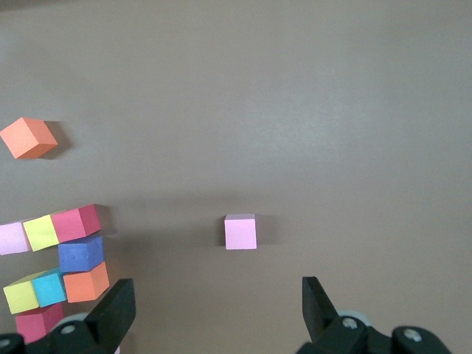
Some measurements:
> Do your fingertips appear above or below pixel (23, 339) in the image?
Above.
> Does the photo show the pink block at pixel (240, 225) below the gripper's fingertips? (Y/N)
N.
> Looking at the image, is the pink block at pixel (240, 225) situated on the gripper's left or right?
Right.
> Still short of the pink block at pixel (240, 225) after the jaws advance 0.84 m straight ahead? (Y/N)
N.
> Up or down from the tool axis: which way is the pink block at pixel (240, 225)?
Down.
